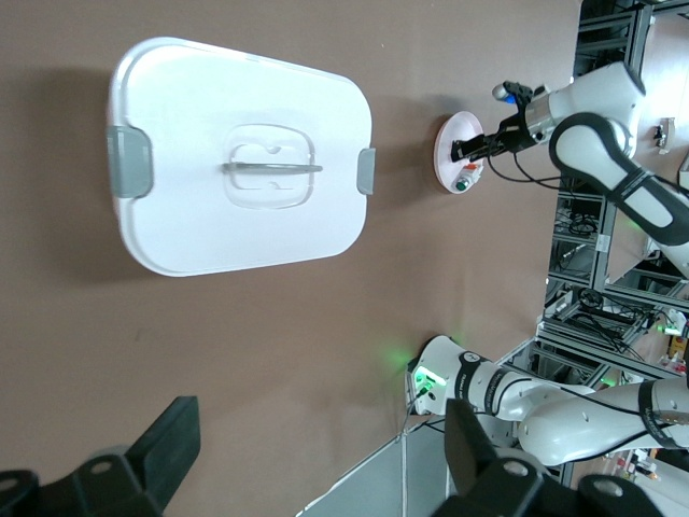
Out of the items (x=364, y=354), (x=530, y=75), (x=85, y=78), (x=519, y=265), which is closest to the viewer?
(x=85, y=78)

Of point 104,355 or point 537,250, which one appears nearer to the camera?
point 104,355

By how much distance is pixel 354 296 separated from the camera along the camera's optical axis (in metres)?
0.847

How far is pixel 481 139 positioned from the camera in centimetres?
86.6

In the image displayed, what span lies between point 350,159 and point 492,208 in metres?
0.686

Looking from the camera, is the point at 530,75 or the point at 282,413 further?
the point at 530,75

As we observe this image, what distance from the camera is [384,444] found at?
40.51 inches

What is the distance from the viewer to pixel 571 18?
118.4 centimetres

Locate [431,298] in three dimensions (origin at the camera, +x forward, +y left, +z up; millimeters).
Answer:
(1027, -204, -88)

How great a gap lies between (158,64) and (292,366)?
548 millimetres

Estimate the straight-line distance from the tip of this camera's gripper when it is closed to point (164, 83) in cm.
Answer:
36.4

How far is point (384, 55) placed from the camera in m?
0.761

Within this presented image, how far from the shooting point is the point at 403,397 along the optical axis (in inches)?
40.93

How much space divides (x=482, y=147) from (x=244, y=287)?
56.0 centimetres

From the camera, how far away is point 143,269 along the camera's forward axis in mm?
565

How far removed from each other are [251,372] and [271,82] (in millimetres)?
471

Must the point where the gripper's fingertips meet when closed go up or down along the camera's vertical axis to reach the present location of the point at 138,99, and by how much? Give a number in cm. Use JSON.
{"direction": "up", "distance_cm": 21.3}

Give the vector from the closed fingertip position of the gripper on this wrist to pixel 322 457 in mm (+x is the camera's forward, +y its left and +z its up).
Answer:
(721, 44, -351)

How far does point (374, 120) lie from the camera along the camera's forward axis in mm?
777

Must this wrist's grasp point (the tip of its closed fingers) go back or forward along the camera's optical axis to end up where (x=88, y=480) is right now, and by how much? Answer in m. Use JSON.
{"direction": "back", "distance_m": 0.065}

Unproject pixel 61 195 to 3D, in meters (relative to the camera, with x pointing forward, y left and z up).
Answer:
(0.486, 0.336, 0.080)

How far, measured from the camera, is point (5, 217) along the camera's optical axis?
1.498 feet

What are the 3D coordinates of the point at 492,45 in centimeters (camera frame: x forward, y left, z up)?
(97.0, -33.9, 50.9)

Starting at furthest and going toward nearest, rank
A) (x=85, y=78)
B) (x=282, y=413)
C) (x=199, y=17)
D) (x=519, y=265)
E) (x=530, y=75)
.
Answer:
(x=519, y=265), (x=530, y=75), (x=282, y=413), (x=199, y=17), (x=85, y=78)

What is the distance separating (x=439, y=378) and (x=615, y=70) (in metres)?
0.699

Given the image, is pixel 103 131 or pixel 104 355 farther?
pixel 104 355

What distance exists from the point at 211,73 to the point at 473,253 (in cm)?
85.6
